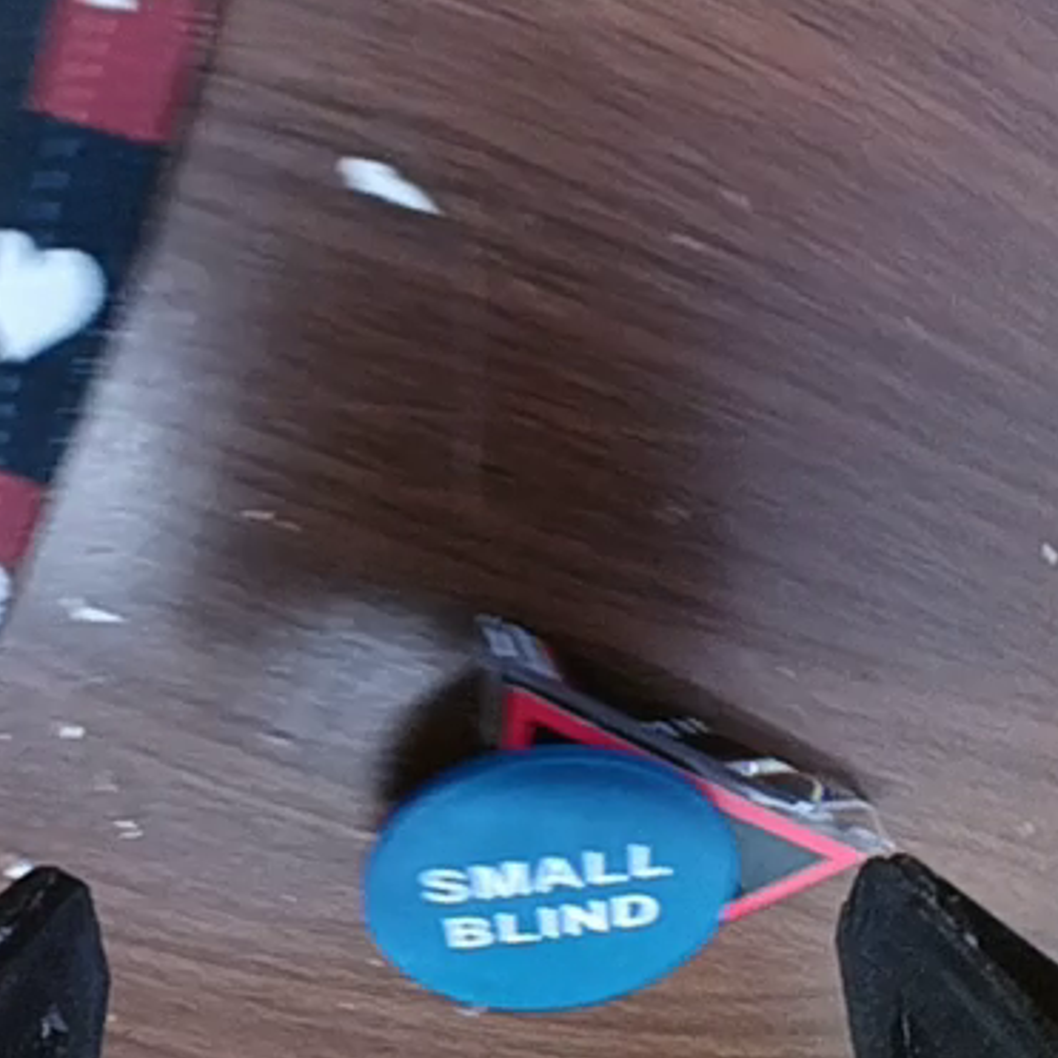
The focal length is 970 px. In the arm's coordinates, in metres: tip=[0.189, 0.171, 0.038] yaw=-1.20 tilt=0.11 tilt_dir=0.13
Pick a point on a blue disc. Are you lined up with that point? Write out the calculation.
Blue disc: at (548, 876)
Going straight down, the gripper lands at: (468, 832)
Gap right in the picture ≈ 0.010 m
Gap up in the picture ≈ -0.008 m
Picture right, in the arm's axes = (cos(yaw), sin(yaw)) = (cos(-1.20), sin(-1.20)) = (0.362, -0.932)
Picture up, in the arm's axes = (-sin(yaw), cos(yaw)) = (0.932, 0.362)
Move = gap right × picture right + gap up × picture up = 0.010 × (0.362, -0.932) + (-0.008) × (0.932, 0.362) = (-0.004, -0.012) m
Target = tip + move = (0.189, 0.171) + (-0.004, -0.012) = (0.185, 0.159) m
Length of the move = √((-0.004)² + (-0.012)²) = 0.013 m
Lined up (within 0.02 m)? 0.013 < 0.02, so yes
